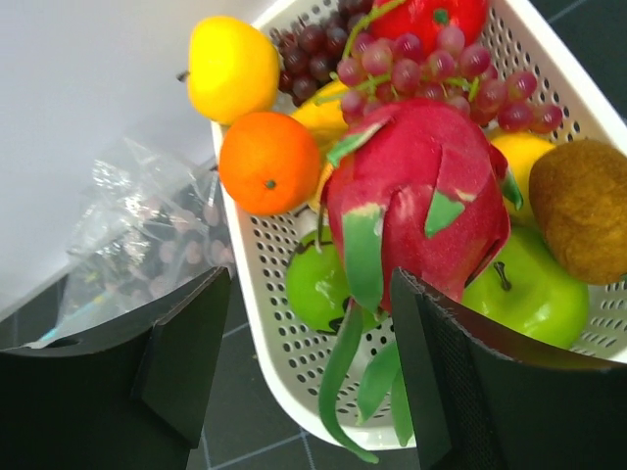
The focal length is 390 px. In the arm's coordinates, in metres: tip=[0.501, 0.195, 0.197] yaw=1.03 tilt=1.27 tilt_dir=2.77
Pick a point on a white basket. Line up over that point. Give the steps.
White basket: at (292, 352)
Going straight down, the gripper lands at: (349, 297)
Offset right in the image ≈ -0.075 m
Offset up in the image ≈ -0.021 m
Image right, in the arm's axes = (cos(yaw), sin(yaw)) = (cos(1.03), sin(1.03)) = (0.515, 0.857)
Image up, in the arm's axes = (-sin(yaw), cos(yaw)) = (-0.857, 0.515)
Move = offset right × image right + offset up × image up = -0.075 × (0.515, 0.857) + (-0.021) × (-0.857, 0.515) = (-0.021, -0.075) m
Target = tip + move = (0.501, 0.195) + (-0.021, -0.075) = (0.480, 0.120) m
Distance to move = √((-0.021)² + (-0.075)²) = 0.078 m
Already lined up (within 0.02 m)? 0.078 ≥ 0.02, so no
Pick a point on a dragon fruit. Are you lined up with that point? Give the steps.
Dragon fruit: at (412, 196)
Going straight down, the gripper lands at: (349, 297)
Offset right in the image ≈ 0.038 m
Offset up in the image ≈ 0.038 m
Image right, in the arm's axes = (cos(yaw), sin(yaw)) = (cos(1.03), sin(1.03)) = (0.515, 0.857)
Image up, in the arm's axes = (-sin(yaw), cos(yaw)) = (-0.857, 0.515)
Move = offset right × image right + offset up × image up = 0.038 × (0.515, 0.857) + 0.038 × (-0.857, 0.515) = (-0.013, 0.052) m
Target = tip + move = (0.501, 0.195) + (-0.013, 0.052) = (0.488, 0.247) m
Distance to move = √((-0.013)² + 0.052²) = 0.054 m
Lined up (within 0.02 m)? 0.054 ≥ 0.02, so no
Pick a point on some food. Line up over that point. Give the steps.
Food: at (578, 183)
Going straight down, the gripper lands at: (349, 297)
Offset right in the image ≈ 0.101 m
Offset up in the image ≈ 0.043 m
Image right, in the arm's axes = (cos(yaw), sin(yaw)) = (cos(1.03), sin(1.03)) = (0.515, 0.857)
Image up, in the arm's axes = (-sin(yaw), cos(yaw)) = (-0.857, 0.515)
Move = offset right × image right + offset up × image up = 0.101 × (0.515, 0.857) + 0.043 × (-0.857, 0.515) = (0.015, 0.109) m
Target = tip + move = (0.501, 0.195) + (0.015, 0.109) = (0.516, 0.304) m
Distance to move = √(0.015² + 0.109²) = 0.110 m
Already lined up (within 0.02 m)? 0.110 ≥ 0.02, so no
